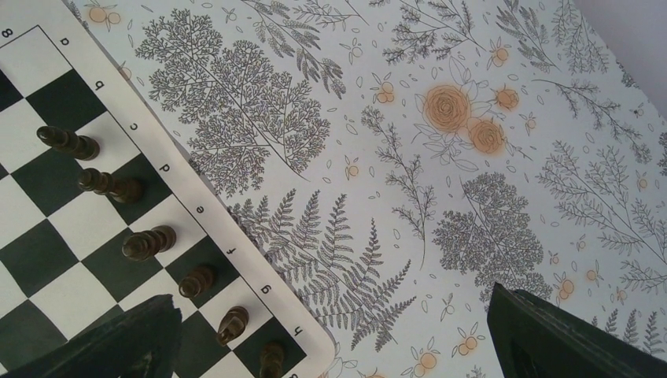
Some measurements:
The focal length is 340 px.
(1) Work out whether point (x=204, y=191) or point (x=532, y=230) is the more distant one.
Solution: Point (x=532, y=230).
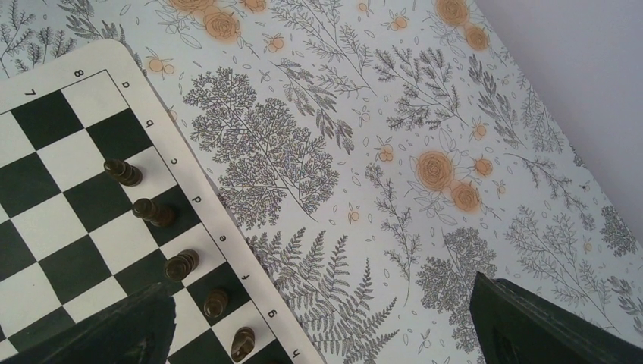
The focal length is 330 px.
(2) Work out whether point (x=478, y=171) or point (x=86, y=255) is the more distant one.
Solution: Point (x=478, y=171).
